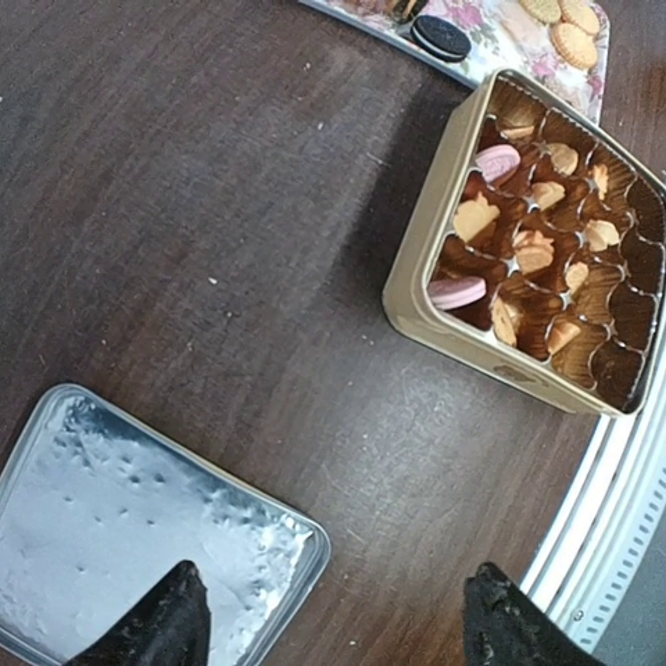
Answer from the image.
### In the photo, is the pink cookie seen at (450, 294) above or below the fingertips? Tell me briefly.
In the photo, the pink cookie seen at (450, 294) is above the fingertips.

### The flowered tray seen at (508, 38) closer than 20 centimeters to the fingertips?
no

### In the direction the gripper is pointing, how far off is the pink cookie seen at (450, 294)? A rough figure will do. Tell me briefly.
Looks like 17 centimeters.

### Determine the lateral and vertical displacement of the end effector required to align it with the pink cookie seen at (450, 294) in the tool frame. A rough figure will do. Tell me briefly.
Slide 6 centimeters right and 1 centimeter up.

